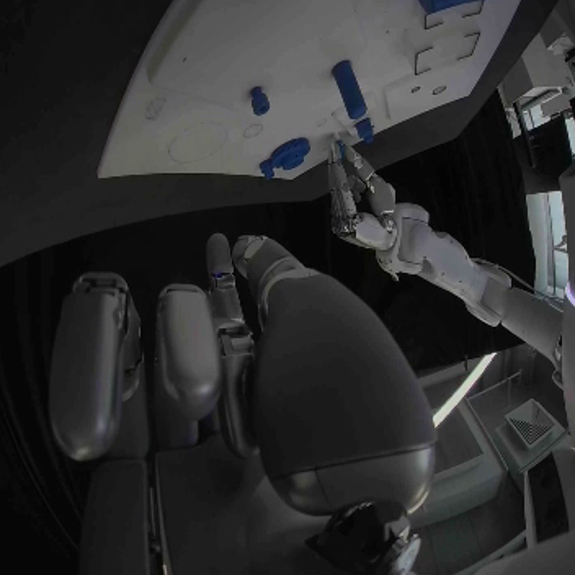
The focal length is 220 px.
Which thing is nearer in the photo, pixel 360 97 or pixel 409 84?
pixel 360 97

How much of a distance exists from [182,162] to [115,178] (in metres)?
0.075

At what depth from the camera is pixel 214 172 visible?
0.268m

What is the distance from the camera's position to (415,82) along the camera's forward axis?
19.5 centimetres

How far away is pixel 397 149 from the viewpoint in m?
0.541

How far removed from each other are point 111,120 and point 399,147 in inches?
25.17

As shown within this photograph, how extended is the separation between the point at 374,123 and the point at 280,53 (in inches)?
9.85

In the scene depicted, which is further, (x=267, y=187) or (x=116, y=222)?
(x=267, y=187)

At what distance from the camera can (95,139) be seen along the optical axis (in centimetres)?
11.8

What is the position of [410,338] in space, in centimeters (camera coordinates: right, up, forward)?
(81.5, -26.3, 130.6)

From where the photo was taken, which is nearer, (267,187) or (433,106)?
(433,106)

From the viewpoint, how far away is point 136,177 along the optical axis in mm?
196

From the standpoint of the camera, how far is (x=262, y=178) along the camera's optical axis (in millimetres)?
402

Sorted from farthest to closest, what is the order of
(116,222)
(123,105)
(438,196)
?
(438,196)
(116,222)
(123,105)

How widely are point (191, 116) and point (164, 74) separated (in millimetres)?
68

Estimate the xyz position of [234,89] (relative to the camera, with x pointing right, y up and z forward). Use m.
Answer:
(-0.035, 0.112, 0.128)

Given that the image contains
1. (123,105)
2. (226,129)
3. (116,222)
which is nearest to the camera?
(123,105)

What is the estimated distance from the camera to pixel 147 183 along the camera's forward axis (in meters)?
0.221

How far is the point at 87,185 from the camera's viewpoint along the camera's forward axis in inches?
6.00

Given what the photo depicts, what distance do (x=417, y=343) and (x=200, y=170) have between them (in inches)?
59.94

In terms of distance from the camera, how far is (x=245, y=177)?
0.359 meters

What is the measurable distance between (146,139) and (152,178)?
0.289 ft

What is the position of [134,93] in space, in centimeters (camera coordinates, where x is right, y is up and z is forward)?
(-9.4, 10.1, 9.8)
